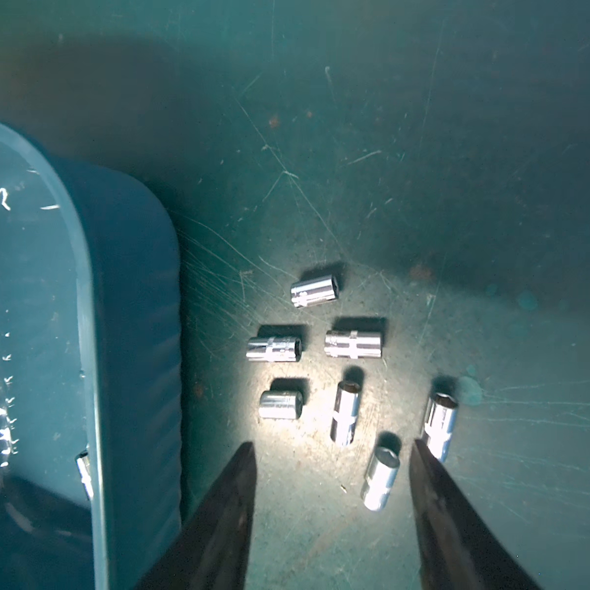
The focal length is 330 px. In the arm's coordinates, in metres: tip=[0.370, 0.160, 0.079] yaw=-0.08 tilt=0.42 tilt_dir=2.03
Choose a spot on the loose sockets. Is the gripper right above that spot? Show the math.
Loose sockets: pixel (353, 344)
Going straight down, the gripper lands at: (355, 385)
Offset right in the image: about -0.001 m
Offset up in the image: about 0.020 m
Image right, in the arm's axes = (cos(yaw), sin(yaw)) = (cos(-0.08), sin(-0.08)) = (0.997, -0.080)
Image up, in the arm's axes = (-sin(yaw), cos(yaw)) = (0.080, 0.997)
Move = offset right * image right + offset up * image up = -0.001 * (0.997, -0.080) + 0.020 * (0.080, 0.997) = (0.001, 0.020) m
Goal = tip + move = (0.370, 0.160) + (0.001, 0.020) = (0.371, 0.180) m
Distance to move = sqrt(0.001^2 + 0.020^2) = 0.02002 m
Lined up (within 0.02 m)? 0.02002 >= 0.02, so no
